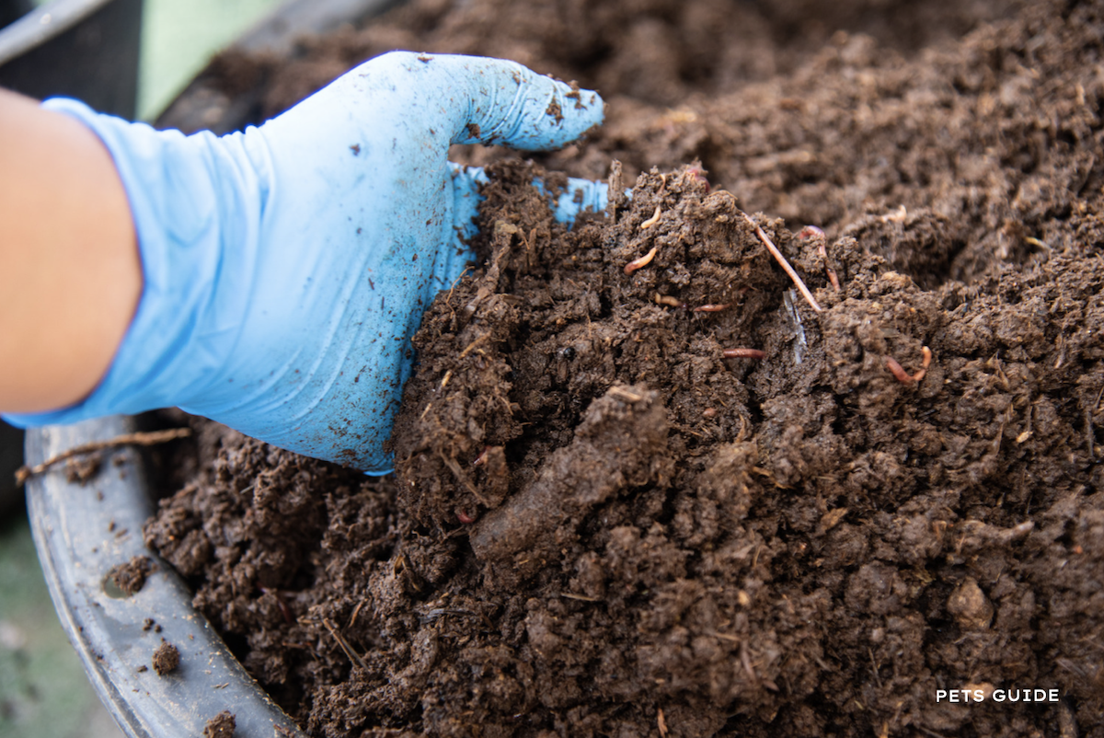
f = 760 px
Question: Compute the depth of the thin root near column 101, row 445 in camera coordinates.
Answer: Maybe 25.4 centimetres.

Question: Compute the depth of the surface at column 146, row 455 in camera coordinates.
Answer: Maybe 25.8 centimetres.

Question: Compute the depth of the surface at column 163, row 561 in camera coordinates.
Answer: Maybe 23.3 centimetres.

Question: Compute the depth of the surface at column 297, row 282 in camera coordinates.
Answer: Maybe 19.7 centimetres.

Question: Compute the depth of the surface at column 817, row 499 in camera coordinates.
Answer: Maybe 19.8 centimetres.

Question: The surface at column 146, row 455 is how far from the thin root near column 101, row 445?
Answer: Close to 1.4 centimetres.

